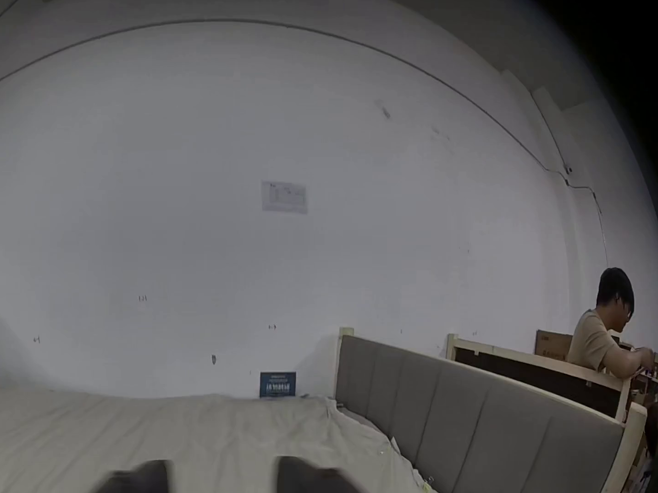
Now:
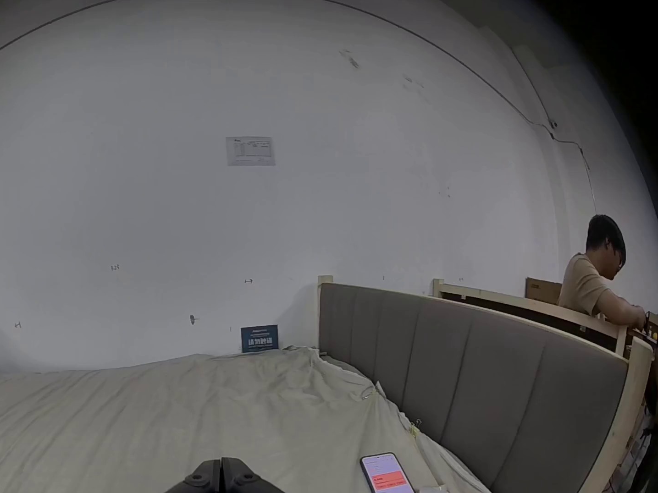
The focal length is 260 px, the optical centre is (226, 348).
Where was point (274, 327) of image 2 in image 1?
[292, 374]
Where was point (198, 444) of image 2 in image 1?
[219, 488]
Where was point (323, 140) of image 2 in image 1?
[354, 193]
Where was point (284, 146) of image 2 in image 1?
[318, 196]
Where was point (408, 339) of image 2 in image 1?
[427, 400]
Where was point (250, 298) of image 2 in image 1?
[272, 343]
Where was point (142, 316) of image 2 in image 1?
[164, 350]
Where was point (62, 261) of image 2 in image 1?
[90, 284]
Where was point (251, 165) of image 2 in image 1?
[284, 212]
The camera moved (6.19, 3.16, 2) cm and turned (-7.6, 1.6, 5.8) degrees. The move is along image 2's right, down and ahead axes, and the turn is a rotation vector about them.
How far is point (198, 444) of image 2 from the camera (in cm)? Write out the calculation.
In image 1: (219, 488)
Lens distortion: too large to triangulate
Depth ≈ 56.9 cm
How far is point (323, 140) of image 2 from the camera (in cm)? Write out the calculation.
In image 1: (354, 193)
Lens distortion: too large to triangulate
Depth ≈ 97.8 cm
